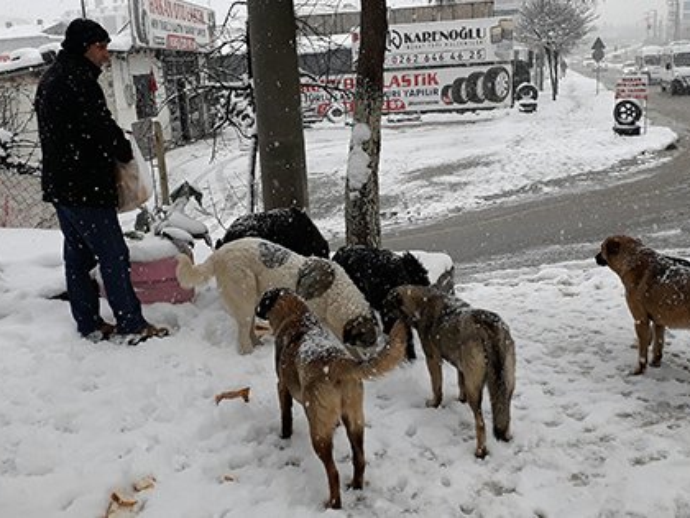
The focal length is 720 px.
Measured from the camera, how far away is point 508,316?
20.8ft

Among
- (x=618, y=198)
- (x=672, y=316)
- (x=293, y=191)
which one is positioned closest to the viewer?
(x=672, y=316)

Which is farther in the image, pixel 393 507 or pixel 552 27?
pixel 552 27

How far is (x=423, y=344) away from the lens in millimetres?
4398

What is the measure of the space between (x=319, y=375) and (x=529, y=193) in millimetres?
11539

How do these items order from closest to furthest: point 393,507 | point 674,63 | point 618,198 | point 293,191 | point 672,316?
point 393,507, point 672,316, point 293,191, point 618,198, point 674,63

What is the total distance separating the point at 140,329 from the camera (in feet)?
15.8

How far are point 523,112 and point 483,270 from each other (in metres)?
20.2

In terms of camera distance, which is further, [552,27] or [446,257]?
[552,27]

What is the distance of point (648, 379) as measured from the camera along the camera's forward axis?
485 centimetres

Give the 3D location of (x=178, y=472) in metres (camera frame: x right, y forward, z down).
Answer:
(-0.83, 3.58, 1.06)

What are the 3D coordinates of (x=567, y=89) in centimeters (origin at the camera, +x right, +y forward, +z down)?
(1291, 4169, -981)

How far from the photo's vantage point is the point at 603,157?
689 inches

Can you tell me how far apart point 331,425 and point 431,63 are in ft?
82.2

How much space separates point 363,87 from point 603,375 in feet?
10.4

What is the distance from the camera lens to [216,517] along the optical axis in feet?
10.7

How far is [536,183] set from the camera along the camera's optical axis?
49.6 ft

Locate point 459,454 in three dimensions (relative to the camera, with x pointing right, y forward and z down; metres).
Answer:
(0.61, 3.87, 1.05)

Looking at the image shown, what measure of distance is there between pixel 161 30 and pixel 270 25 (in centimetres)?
1762

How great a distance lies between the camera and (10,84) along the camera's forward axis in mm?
17078

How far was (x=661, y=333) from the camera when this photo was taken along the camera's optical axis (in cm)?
500

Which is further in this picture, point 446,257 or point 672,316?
point 446,257

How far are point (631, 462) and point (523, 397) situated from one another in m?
0.90
